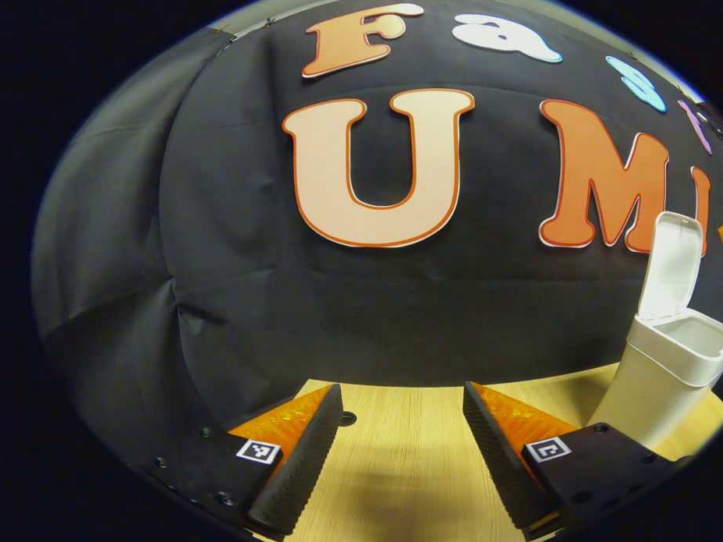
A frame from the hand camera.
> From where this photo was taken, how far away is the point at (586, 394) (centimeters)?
37.3
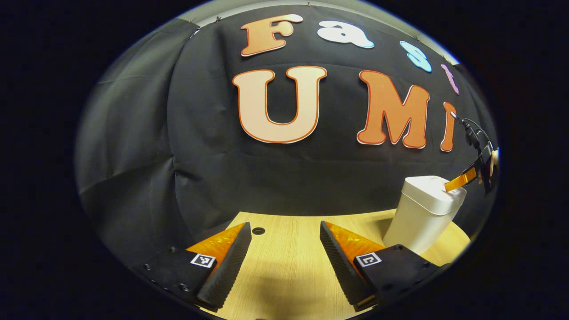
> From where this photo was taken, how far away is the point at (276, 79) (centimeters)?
35.3
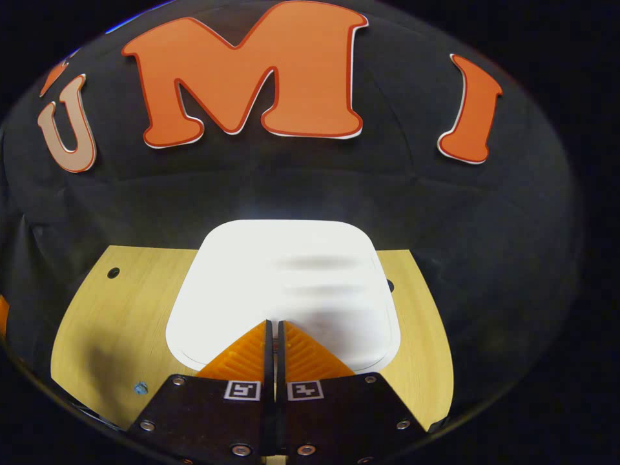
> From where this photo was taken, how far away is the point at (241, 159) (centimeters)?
29.9
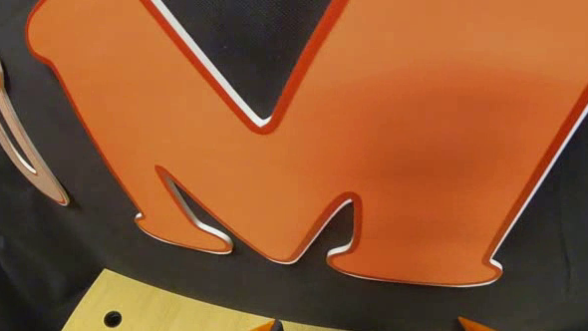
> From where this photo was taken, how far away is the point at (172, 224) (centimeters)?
27.0
